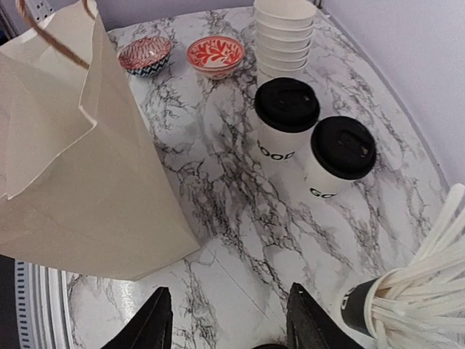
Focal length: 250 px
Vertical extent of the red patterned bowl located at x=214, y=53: 6 centimetres
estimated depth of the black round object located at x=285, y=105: 30 centimetres
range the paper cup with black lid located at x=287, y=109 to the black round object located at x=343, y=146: 8 centimetres
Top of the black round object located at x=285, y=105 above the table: 12 centimetres
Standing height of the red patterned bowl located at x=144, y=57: 6 centimetres
